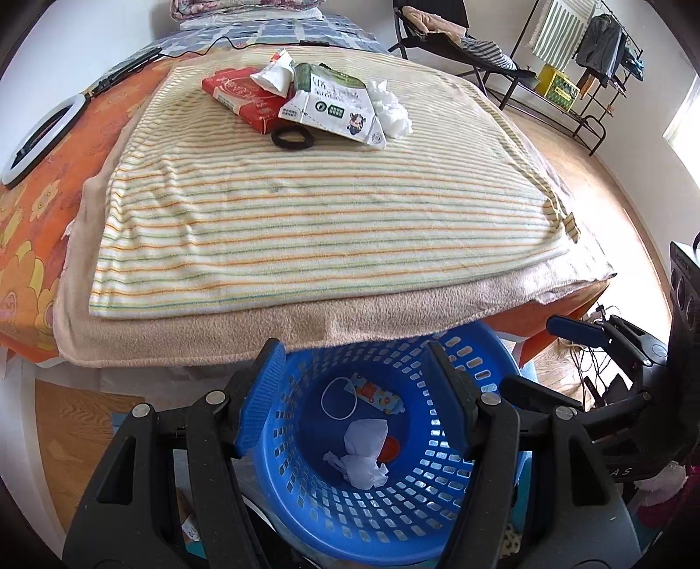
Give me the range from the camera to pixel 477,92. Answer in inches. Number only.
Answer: 17.7
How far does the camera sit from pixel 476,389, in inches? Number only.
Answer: 3.1
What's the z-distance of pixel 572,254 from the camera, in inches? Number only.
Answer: 10.1
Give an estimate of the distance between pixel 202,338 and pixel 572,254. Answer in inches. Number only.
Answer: 15.4
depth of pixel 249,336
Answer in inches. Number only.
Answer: 5.7
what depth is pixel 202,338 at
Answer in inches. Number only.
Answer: 5.5
